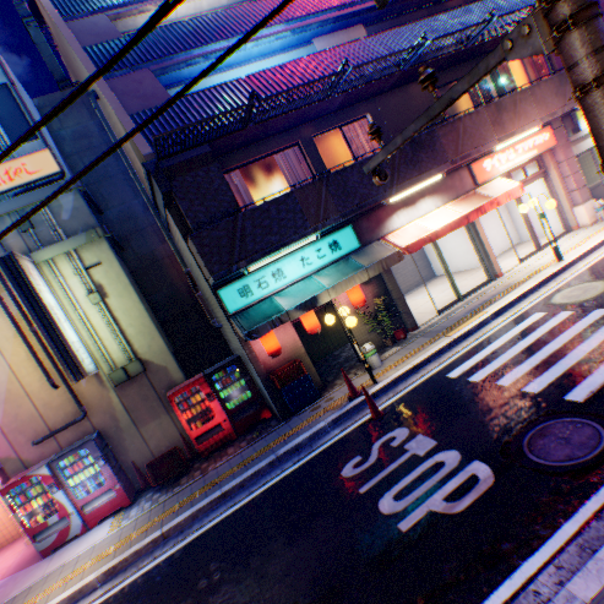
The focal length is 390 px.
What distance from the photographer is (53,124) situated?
13.8 m

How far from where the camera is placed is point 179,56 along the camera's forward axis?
38.5 ft

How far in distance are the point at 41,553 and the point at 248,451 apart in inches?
224

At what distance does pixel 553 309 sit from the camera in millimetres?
9508

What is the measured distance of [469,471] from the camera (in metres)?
5.59

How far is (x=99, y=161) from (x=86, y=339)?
9.60 m

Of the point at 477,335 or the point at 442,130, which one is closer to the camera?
the point at 477,335

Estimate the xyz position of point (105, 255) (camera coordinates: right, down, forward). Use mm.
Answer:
(-5604, -1322, 11599)

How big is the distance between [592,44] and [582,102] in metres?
0.26

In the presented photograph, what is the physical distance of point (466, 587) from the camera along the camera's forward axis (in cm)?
398

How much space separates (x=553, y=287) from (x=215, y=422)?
411 inches

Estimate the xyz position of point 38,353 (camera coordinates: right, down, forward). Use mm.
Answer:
(-7145, 1418, 10993)

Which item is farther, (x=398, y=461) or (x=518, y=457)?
(x=398, y=461)

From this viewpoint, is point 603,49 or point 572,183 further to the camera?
point 572,183

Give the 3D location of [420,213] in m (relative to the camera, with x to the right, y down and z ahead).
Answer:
(3.84, -2.82, 12.52)

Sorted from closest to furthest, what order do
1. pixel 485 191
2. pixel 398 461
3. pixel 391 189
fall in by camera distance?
pixel 398 461
pixel 391 189
pixel 485 191

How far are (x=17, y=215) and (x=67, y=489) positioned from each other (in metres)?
7.39

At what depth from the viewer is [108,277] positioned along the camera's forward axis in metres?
11.6

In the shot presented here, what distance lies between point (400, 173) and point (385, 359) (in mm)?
5387

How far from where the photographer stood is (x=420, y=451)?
21.9ft

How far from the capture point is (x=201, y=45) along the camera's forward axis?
1200cm

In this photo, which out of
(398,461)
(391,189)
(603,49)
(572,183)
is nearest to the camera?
(603,49)

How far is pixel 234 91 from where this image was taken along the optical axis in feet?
35.3
